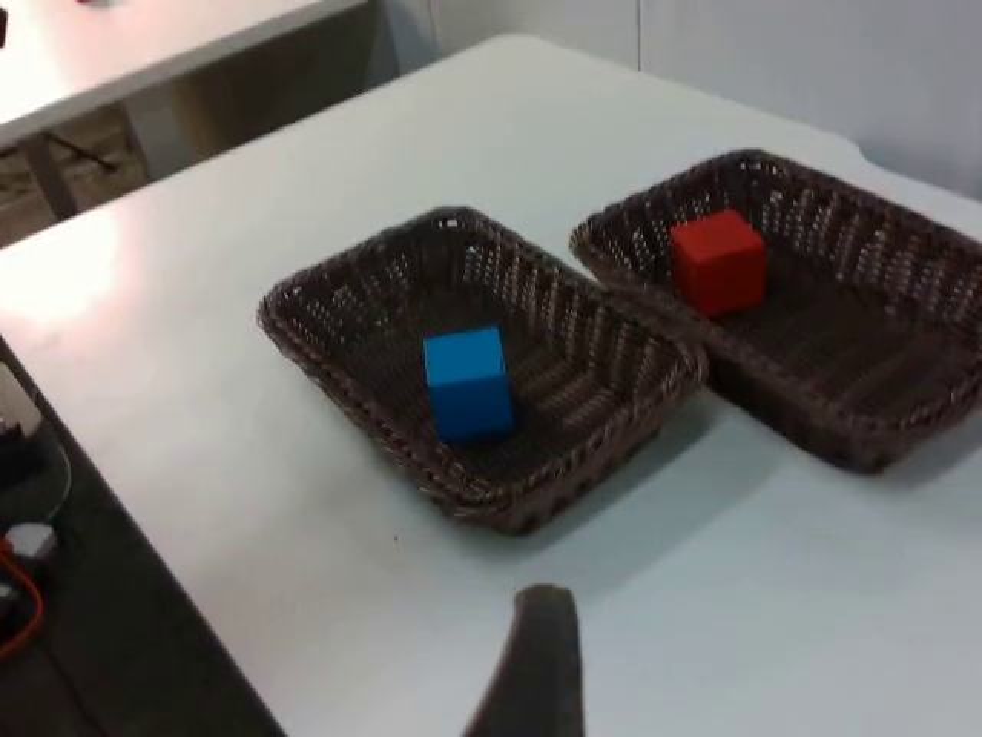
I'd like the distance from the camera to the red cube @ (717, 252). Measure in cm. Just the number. 63.4
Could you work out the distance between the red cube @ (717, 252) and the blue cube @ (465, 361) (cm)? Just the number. 19.1
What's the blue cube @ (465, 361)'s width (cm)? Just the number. 4.8
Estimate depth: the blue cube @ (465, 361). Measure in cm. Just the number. 58.8
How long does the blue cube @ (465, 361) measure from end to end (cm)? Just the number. 6.8
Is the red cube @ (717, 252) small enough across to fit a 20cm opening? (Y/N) Y
